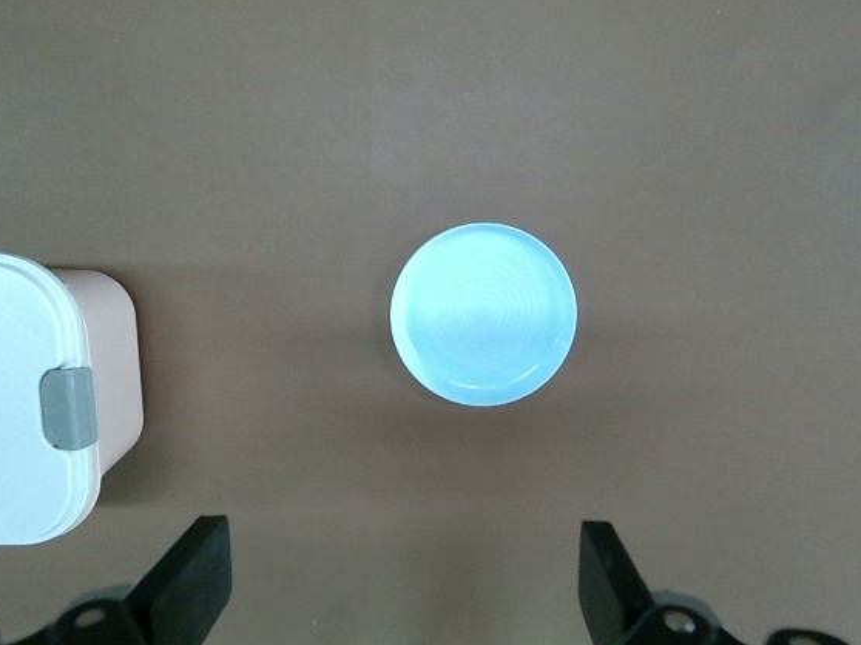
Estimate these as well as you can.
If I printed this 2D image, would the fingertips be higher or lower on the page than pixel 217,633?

higher

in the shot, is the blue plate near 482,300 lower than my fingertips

no

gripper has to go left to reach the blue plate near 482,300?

no

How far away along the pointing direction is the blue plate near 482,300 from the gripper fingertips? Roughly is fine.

44 cm

